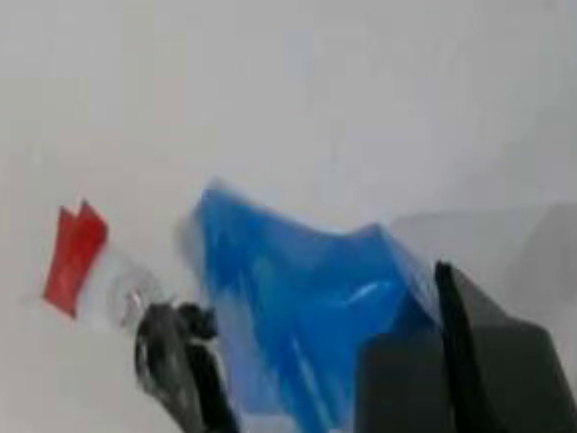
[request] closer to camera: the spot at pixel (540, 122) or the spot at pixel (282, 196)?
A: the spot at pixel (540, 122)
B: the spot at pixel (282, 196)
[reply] A: the spot at pixel (540, 122)
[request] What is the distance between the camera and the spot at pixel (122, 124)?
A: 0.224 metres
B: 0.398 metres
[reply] B: 0.398 metres
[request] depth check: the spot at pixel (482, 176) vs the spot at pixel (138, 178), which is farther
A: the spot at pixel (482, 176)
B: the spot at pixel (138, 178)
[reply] B: the spot at pixel (138, 178)
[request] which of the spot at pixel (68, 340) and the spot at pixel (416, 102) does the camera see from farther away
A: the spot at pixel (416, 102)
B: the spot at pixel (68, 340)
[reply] B: the spot at pixel (68, 340)
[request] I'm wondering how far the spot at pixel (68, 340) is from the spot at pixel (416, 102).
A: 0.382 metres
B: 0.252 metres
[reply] B: 0.252 metres
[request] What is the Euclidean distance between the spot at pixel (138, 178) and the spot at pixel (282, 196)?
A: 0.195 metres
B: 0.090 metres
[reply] B: 0.090 metres
